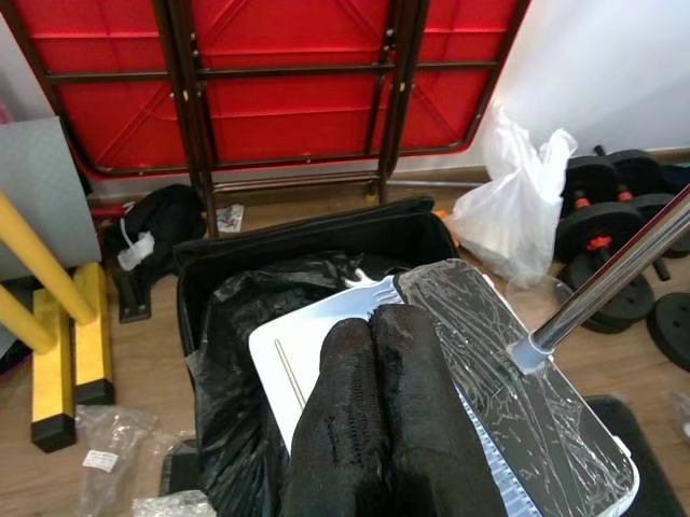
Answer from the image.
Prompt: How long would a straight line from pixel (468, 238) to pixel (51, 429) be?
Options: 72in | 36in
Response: 36in

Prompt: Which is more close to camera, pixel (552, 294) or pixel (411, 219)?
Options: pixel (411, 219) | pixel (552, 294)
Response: pixel (411, 219)

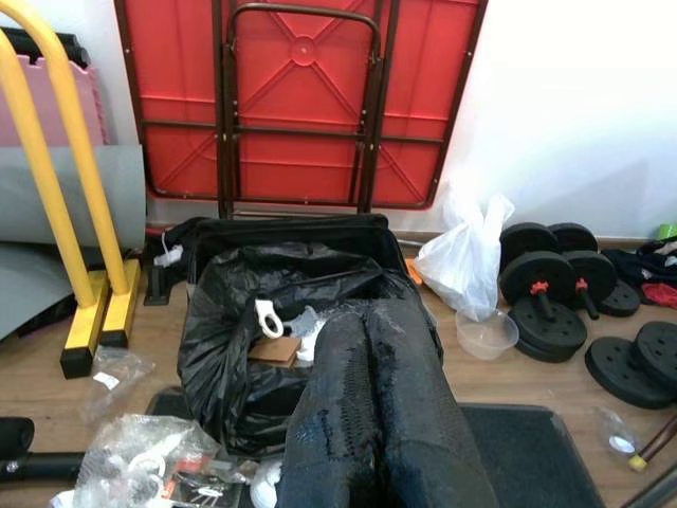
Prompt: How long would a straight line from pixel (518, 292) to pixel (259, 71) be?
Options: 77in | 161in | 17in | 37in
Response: 37in

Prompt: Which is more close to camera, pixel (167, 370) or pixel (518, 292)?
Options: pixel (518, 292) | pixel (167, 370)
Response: pixel (167, 370)

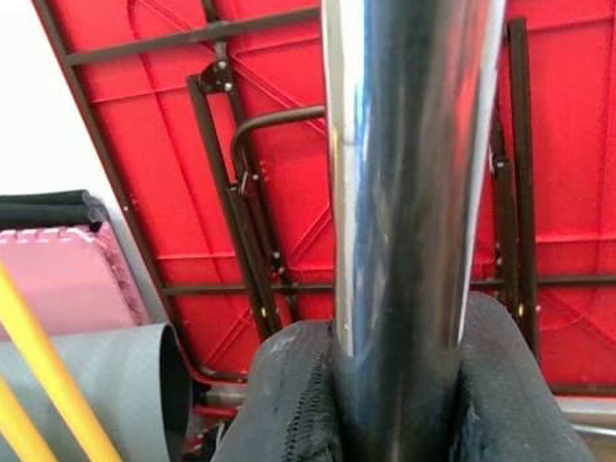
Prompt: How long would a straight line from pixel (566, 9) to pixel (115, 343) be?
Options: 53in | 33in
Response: 33in

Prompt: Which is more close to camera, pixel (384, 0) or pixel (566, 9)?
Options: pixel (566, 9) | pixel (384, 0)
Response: pixel (384, 0)

